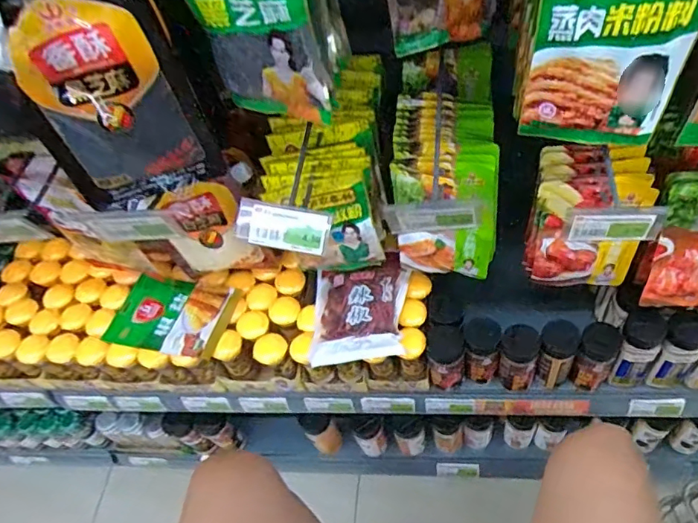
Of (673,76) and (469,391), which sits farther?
(469,391)

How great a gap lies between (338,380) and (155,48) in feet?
1.62

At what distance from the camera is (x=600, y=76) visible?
0.44 m

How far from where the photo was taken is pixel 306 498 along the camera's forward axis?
101.9cm

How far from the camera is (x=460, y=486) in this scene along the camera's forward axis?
1.03 metres

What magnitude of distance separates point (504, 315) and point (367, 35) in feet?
1.37

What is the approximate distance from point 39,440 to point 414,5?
3.255 ft

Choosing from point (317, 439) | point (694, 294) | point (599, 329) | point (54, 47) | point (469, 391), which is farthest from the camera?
point (317, 439)

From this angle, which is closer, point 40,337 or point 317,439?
point 40,337

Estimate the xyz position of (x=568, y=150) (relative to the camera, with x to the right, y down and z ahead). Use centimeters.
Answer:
(25.9, -12.7, 57.5)

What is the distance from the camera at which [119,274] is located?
2.919 ft

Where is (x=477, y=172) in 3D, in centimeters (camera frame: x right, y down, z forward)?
(15.3, -10.0, 58.8)

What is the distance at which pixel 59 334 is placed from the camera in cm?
83.9

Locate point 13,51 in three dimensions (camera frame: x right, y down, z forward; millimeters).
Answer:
(-257, -159, 471)

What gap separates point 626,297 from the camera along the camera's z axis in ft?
2.14

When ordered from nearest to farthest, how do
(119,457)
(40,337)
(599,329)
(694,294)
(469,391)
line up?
(694,294) → (599,329) → (469,391) → (40,337) → (119,457)

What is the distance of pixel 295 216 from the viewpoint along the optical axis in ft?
1.81

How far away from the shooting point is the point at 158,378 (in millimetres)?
843

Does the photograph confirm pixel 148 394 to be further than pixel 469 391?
Yes

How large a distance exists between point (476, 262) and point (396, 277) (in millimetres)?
137

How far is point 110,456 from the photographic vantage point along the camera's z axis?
1.04m

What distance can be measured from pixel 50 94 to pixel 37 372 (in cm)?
53.6

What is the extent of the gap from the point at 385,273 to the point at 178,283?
1.111ft
